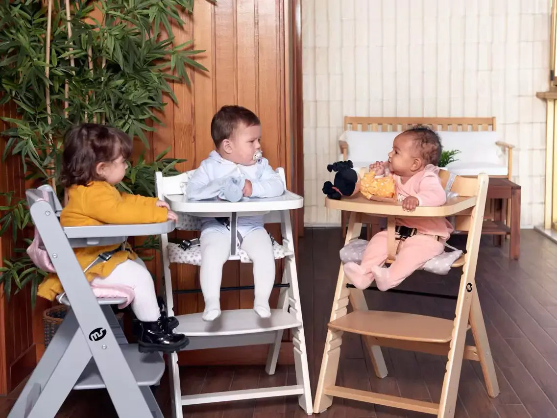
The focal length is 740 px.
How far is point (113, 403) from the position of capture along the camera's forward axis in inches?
83.2

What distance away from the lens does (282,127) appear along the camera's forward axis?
2945 millimetres

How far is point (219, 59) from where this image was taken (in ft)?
9.49

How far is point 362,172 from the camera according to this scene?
2.74 metres

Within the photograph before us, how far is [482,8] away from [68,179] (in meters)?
4.94

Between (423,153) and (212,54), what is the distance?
36.3 inches

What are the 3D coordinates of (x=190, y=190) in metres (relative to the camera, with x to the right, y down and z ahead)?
(-0.29, -0.06, 2.45)

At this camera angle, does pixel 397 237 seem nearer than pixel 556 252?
Yes

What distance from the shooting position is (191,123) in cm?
293

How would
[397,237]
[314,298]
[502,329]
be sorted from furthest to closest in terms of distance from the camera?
1. [314,298]
2. [502,329]
3. [397,237]

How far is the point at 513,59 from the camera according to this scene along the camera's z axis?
6.28 meters

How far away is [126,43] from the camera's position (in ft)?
8.81

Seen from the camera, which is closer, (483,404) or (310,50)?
(483,404)

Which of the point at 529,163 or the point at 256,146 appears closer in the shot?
the point at 256,146

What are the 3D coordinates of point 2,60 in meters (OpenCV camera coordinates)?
(-0.99, -0.53, 2.67)

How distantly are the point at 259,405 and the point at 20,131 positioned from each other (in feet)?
4.36

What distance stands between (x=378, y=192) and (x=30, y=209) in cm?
109

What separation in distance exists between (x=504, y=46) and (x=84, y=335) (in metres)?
5.16

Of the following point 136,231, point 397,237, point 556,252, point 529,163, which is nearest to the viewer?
point 136,231

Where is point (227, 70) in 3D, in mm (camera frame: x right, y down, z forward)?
(-202, -542, 2901)

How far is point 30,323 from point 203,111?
3.70 ft

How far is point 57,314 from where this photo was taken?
9.75 feet

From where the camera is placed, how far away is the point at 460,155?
6.12m
